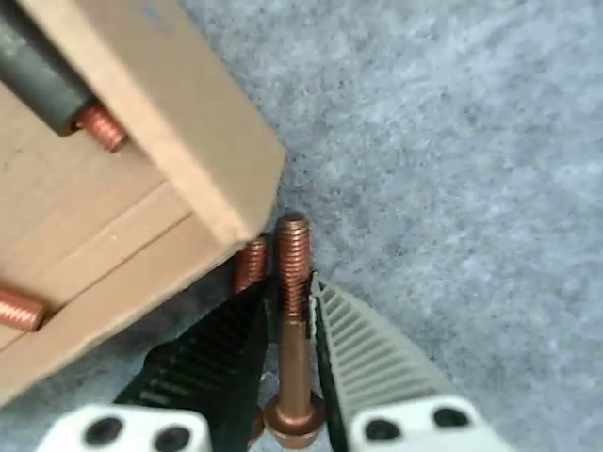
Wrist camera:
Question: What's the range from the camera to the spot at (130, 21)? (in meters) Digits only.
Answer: 0.057

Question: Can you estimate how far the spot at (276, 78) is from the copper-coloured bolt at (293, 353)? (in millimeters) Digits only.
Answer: 73

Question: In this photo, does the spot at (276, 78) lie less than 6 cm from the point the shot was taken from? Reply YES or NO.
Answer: NO

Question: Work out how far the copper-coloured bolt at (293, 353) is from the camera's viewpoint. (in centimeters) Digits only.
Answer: 11.9

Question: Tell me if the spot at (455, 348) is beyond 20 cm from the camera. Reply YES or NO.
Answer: NO

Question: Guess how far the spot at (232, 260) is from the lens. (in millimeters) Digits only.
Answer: 120

